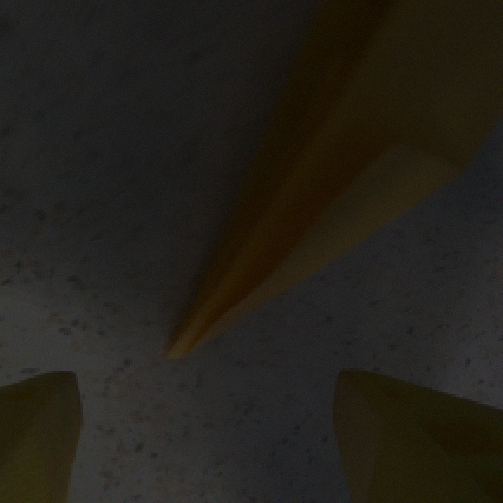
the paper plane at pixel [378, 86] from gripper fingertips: 10.7 cm
